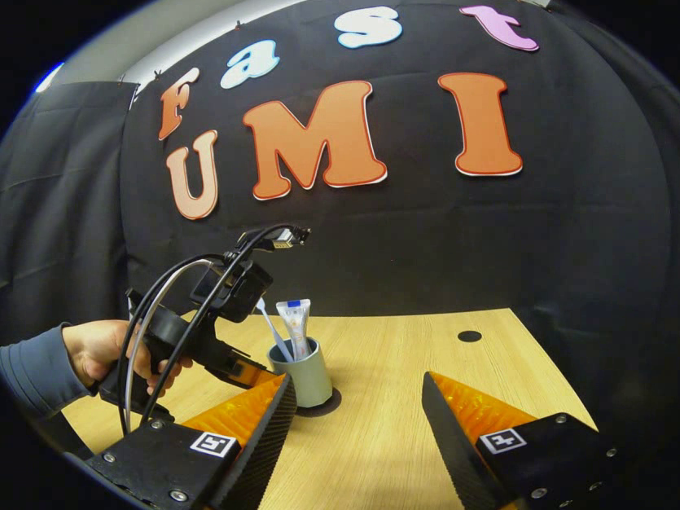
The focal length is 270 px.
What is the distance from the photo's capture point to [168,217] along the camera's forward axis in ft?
2.637

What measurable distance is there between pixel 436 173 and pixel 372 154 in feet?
0.504

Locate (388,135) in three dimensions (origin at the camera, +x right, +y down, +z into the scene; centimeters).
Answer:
(10.7, -31.4, 53.5)

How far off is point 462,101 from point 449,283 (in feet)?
1.665

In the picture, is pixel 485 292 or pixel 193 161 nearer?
pixel 485 292

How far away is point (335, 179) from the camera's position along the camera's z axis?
0.602 meters

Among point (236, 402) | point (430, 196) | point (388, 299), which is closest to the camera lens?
point (236, 402)

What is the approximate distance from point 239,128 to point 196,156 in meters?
0.202

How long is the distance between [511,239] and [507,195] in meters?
0.117

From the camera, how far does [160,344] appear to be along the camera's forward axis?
0.209 metres

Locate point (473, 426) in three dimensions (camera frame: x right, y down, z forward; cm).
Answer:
(5.6, 8.2, 7.6)

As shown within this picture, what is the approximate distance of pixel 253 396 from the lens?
0.376 feet

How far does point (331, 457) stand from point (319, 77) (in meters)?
0.895

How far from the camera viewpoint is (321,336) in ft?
1.986

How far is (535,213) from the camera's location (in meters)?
0.471

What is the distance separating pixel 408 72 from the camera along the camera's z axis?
47.3 cm

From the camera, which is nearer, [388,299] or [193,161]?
[388,299]

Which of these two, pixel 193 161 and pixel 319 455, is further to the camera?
pixel 193 161

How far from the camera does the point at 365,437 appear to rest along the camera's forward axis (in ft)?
0.889

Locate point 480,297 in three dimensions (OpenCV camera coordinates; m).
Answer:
(0.346, 0.117, 0.565)

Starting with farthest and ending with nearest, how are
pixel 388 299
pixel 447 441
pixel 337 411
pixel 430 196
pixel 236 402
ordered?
pixel 388 299, pixel 430 196, pixel 337 411, pixel 236 402, pixel 447 441

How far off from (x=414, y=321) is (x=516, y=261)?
30.3 cm

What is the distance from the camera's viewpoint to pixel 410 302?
62.7cm
